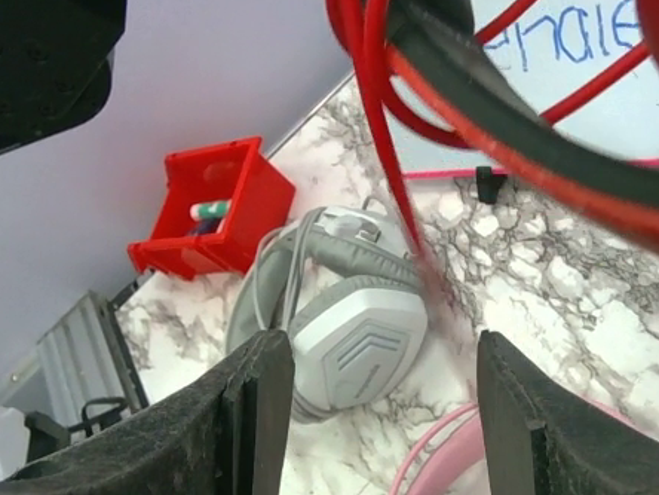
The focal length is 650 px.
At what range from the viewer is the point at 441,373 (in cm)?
49.7

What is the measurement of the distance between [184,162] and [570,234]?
0.426 meters

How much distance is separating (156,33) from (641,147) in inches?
19.35

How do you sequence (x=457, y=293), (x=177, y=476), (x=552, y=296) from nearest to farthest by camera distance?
(x=177, y=476), (x=552, y=296), (x=457, y=293)

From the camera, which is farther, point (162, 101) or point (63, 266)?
point (63, 266)

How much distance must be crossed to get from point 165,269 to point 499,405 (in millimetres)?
636

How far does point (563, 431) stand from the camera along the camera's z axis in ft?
0.269

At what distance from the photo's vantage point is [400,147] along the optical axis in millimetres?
587

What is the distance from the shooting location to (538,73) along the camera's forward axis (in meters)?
0.483

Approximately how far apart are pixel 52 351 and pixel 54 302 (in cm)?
5.9

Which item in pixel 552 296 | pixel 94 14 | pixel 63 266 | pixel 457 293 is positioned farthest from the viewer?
pixel 63 266

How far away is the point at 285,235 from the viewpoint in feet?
1.926

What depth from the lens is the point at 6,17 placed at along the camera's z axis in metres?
0.231

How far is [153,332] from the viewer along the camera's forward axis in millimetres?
727

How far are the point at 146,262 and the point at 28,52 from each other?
48.1 cm

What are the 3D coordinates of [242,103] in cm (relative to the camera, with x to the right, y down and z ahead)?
(-9.9, -16.7, 77.1)

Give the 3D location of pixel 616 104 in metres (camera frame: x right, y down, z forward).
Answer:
(0.210, -0.105, 0.452)

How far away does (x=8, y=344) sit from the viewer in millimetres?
815

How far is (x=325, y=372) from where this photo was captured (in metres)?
0.466

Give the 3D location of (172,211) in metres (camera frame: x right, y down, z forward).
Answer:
(-0.175, -0.040, 0.757)

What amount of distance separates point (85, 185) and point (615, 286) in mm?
568

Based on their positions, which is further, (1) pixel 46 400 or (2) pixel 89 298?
(2) pixel 89 298

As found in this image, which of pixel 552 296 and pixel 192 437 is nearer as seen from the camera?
pixel 192 437
